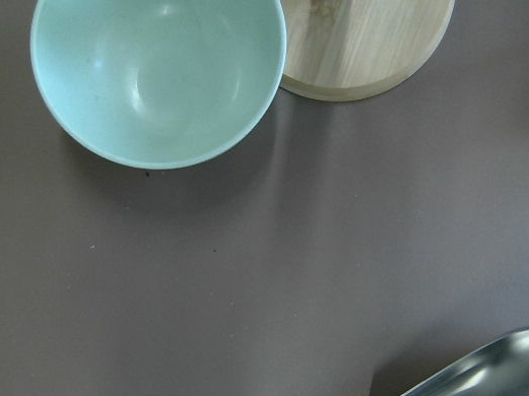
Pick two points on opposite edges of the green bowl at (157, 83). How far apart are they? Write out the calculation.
Actual size ≈ 12.8 cm
Edges: (38, 84), (278, 84)
Size in the image = 278 - 38 = 240 px
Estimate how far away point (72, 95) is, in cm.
26.5
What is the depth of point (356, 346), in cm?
30.4
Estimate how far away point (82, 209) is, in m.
0.30
